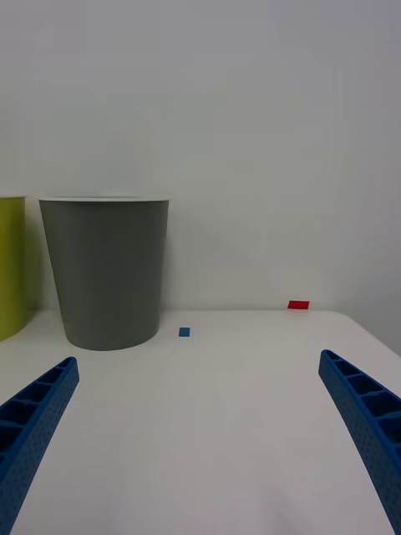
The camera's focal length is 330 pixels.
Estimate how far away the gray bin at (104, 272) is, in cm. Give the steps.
Physical span ≈ 17.0 cm
Edge pixels: (53, 274), (163, 270)
Apparent span = √((163 - 53)² + (274 - 270)²) = 110 px
Distance from the camera = focal length · physical span / apparent span = 330 · 17.0 / 110 = 51.0 cm
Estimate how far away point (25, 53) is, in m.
0.54
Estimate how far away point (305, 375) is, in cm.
45.1
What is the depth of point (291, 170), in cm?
62.2
